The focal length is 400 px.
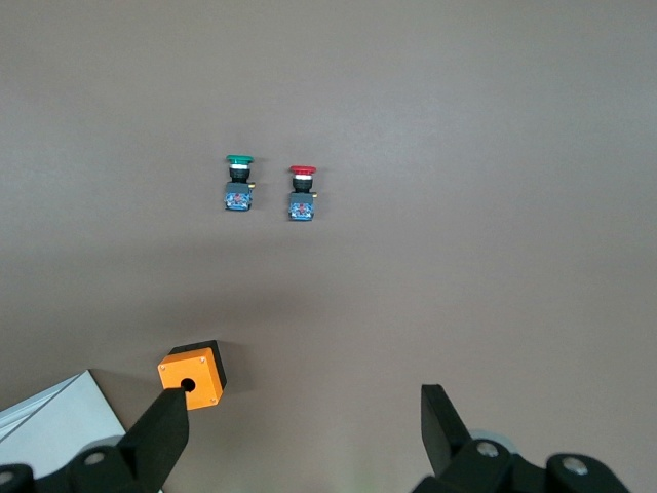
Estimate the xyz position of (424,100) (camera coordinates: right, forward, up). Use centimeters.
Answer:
(13.8, 58.3, 21.8)

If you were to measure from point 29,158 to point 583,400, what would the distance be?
0.96m

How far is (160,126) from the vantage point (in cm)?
57.6

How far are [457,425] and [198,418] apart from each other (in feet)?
2.10

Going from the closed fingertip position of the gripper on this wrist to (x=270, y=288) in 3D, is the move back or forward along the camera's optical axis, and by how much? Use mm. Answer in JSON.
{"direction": "forward", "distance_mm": 459}

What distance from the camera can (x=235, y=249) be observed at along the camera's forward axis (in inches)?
24.04

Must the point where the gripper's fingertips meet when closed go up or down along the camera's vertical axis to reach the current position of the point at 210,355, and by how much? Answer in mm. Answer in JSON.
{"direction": "down", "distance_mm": 103}

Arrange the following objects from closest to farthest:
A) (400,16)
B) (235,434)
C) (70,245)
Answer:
(400,16)
(70,245)
(235,434)

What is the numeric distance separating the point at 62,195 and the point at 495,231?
661mm

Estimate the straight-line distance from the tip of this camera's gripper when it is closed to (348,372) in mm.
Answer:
510

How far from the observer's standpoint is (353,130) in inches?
23.12

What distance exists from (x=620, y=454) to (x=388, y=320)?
1.608 ft

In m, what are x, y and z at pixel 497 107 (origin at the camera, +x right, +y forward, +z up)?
(0.248, 0.588, 0.210)

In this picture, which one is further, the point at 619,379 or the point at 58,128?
the point at 619,379

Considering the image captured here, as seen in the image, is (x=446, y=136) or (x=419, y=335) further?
(x=419, y=335)

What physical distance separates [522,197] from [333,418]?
18.52 inches

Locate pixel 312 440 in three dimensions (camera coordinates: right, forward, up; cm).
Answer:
(-3.1, 67.1, -32.6)

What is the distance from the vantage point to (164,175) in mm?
588

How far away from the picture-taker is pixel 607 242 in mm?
629

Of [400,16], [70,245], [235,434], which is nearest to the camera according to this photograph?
[400,16]

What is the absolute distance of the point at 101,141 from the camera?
57.6cm

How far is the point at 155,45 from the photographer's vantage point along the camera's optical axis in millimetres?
556

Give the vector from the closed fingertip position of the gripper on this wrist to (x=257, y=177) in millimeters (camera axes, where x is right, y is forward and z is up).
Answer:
(-99, 430, 166)

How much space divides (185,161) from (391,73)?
32.9 centimetres

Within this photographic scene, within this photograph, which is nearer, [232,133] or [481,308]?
[232,133]

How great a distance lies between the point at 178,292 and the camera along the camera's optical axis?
61.8 cm

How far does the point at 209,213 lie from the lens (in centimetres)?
60.0
